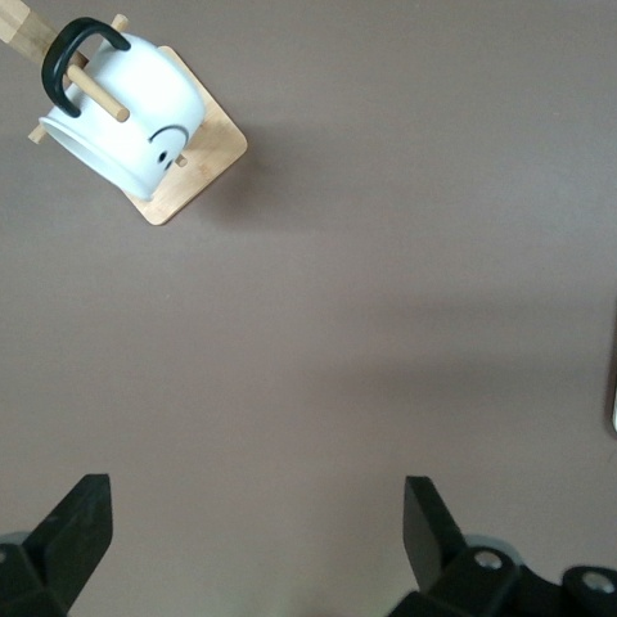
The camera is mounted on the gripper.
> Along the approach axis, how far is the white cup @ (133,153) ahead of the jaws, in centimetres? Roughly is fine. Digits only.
20
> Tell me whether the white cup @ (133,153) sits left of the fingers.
Yes.
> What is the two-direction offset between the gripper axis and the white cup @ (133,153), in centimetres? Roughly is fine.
10 left / 16 up
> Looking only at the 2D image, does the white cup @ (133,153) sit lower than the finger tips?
No.
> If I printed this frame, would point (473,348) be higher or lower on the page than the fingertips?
Higher.
